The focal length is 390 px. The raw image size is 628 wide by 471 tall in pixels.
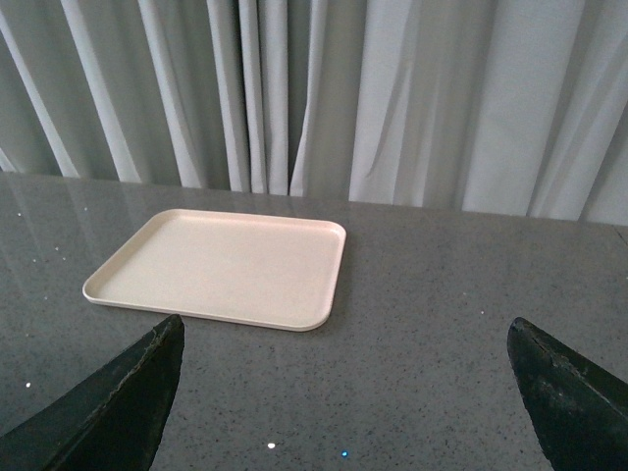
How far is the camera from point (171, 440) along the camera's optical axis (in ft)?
1.056

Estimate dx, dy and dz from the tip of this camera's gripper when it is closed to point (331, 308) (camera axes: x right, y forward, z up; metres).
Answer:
(0.011, 0.350, -0.056)

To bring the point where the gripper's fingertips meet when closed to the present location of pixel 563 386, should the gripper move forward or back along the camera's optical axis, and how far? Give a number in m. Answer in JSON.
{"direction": "back", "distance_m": 0.021}

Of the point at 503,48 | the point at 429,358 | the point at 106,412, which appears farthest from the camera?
the point at 503,48

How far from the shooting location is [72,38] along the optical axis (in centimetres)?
65.5

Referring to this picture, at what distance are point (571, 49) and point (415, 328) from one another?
393mm

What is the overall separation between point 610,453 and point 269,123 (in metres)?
0.628

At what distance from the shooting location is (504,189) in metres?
0.608

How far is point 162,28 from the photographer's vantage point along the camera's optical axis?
0.583m

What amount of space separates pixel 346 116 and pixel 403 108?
0.342 feet

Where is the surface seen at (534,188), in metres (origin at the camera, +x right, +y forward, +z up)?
(0.341, 0.602, 0.080)

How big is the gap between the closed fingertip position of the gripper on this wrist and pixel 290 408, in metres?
0.279

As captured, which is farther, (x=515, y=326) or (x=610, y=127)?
(x=610, y=127)

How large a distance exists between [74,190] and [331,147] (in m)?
0.501

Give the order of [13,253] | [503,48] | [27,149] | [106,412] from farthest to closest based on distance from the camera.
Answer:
[27,149] → [13,253] → [503,48] → [106,412]

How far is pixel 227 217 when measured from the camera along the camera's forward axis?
2.074ft

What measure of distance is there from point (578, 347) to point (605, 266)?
18.8cm

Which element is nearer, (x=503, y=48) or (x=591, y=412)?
(x=591, y=412)

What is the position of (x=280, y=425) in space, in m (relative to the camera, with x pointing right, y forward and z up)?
(-0.029, 0.333, -0.159)

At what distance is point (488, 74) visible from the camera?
53.3 cm

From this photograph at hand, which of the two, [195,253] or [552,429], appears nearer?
[552,429]

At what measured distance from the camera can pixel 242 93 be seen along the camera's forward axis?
2.067ft

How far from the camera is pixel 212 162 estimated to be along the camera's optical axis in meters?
0.736

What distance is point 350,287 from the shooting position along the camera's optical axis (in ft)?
1.601

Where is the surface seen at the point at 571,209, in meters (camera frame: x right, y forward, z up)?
(0.400, 0.602, 0.048)

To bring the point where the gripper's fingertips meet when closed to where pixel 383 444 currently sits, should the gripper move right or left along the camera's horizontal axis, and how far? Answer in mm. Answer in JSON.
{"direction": "right", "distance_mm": 48}

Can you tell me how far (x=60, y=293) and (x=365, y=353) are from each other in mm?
382
